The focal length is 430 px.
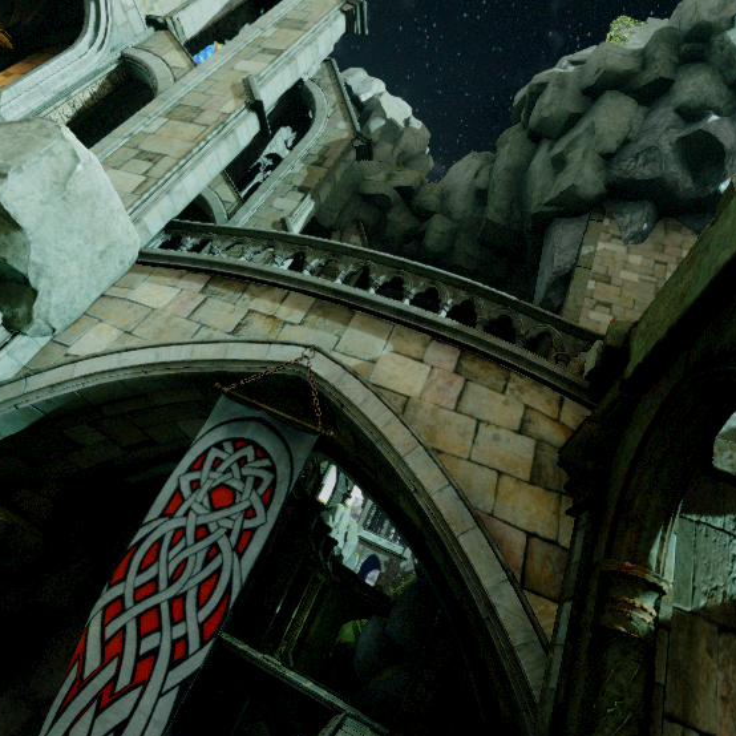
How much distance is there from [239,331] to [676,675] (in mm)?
6972

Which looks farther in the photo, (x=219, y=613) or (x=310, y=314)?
(x=310, y=314)

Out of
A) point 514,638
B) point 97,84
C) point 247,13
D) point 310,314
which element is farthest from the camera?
point 247,13

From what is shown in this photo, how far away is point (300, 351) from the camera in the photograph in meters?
6.86

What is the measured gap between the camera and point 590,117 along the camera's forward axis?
54.6 feet

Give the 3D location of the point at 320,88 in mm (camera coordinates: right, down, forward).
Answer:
(-2158, -12642, 19718)

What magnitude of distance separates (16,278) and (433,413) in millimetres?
6804

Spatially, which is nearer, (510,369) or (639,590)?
(639,590)

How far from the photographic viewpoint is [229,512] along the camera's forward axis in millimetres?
5457

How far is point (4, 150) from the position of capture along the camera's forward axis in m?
6.14

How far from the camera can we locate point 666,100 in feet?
51.3

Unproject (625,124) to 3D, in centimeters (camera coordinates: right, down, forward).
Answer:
(929, -879, 1586)

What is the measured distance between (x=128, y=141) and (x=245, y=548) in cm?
972

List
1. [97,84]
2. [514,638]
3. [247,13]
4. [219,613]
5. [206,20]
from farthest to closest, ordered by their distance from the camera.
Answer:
1. [247,13]
2. [206,20]
3. [97,84]
4. [219,613]
5. [514,638]

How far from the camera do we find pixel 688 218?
574 inches

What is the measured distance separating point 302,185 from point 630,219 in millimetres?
11365

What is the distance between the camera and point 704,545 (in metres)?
4.26

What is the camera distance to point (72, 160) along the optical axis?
21.1 feet

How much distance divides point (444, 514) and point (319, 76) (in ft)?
72.1

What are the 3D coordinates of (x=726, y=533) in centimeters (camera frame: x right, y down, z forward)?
(363, 169, 431)

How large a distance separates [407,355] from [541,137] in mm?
17917

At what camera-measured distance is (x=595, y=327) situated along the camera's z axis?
1237 cm

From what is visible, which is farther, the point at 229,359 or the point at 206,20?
the point at 206,20
